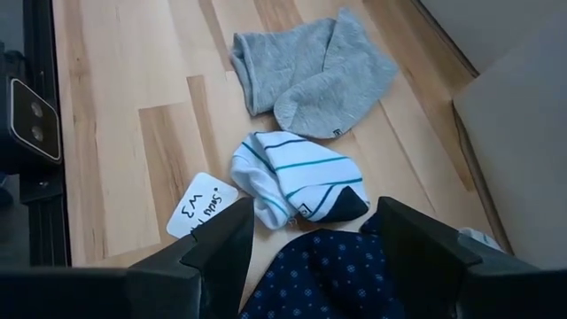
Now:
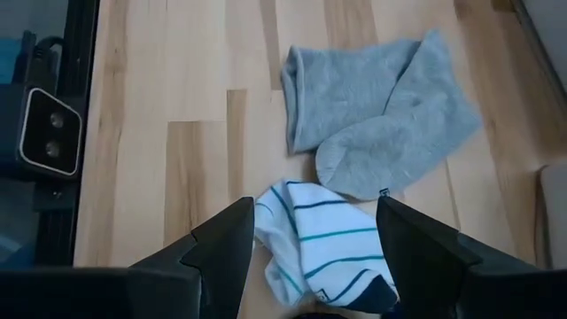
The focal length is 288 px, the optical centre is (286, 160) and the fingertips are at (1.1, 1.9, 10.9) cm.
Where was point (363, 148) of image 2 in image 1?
[312, 102]
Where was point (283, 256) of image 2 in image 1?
[264, 187]
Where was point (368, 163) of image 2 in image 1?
[319, 114]
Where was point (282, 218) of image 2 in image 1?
[256, 161]
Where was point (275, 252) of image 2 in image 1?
[257, 186]
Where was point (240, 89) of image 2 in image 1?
[197, 75]
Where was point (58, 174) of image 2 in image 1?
[46, 156]
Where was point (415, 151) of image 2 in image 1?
[354, 97]
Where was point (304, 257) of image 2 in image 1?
[282, 182]
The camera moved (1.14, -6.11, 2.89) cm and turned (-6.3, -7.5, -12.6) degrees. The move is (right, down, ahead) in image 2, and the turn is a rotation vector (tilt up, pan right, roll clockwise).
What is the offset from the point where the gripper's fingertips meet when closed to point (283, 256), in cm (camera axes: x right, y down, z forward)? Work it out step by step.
In image 1: (264, 187)
Lens distortion: small
Without the rotation = (264, 187) rotated by (6.3, 7.5, 12.6) degrees = (300, 154)
Disparity in y = 154 − 256 = -102 px
Pixels from centre = 154 − 160 = -6 px
Depth = (focal length × move down − pixels from centre × move ahead) / disparity = (288 × (-6.11) − (-6) × 2.89) / (-102) = (-1759.68 − (-17.34)) / (-102) = -1742.34 / (-102) = 17.1 cm
Right of the camera = (x − centre x) × depth / focal length = (283 − 286) × 17.1 / 288 = -0.2 cm
Down from the camera = (y − centre y) × depth / focal length = (256 − 160) × 17.1 / 288 = 5.7 cm
Offset = (right, down, depth) − fingertips = (-0.2, 5.7, 17.1) − (1.1, 1.9, 10.9) = (-1.3, 3.8, 6.2) cm
Is that point where the fingertips would close? no
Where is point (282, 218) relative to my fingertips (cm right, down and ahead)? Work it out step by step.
In image 1: (256, 161)
Lens distortion: small
Without the rotation = (256, 161) rotated by (6.3, 7.5, 12.6) degrees = (297, 127)
Disparity in y = 127 − 218 = -91 px
Pixels from centre = 127 − 160 = -33 px
Depth = (focal length × move down − pixels from centre × move ahead) / disparity = (288 × (-6.11) − (-33) × 2.89) / (-91) = (-1759.68 − (-95.37)) / (-91) = -1664.31 / (-91) = 18.3 cm
Right of the camera = (x − centre x) × depth / focal length = (282 − 286) × 18.3 / 288 = -0.3 cm
Down from the camera = (y − centre y) × depth / focal length = (218 − 160) × 18.3 / 288 = 3.7 cm
Offset = (right, down, depth) − fingertips = (-0.3, 3.7, 18.3) − (1.1, 1.9, 10.9) = (-1.4, 1.8, 7.4) cm
Is that point where the fingertips would close? no
